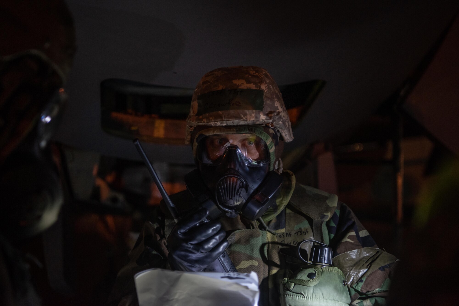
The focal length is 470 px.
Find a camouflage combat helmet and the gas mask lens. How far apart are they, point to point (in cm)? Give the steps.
Camouflage combat helmet: at (239, 107), depth: about 110.1 cm
Gas mask lens: at (239, 140), depth: about 111.9 cm
Offset in the image plane: about 7.7 cm
Depth offset = 111.9 - 110.1 = 1.8 cm
Straight-line distance = sqrt(offset in the image plane^2 + depth offset^2) = sqrt(7.7^2 + 1.8^2) = 7.9 cm
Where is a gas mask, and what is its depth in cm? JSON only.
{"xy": [234, 175], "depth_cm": 106.0}
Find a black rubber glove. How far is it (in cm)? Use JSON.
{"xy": [195, 243], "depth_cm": 97.2}
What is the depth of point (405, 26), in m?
1.056
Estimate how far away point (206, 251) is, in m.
0.973
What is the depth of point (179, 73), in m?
1.182
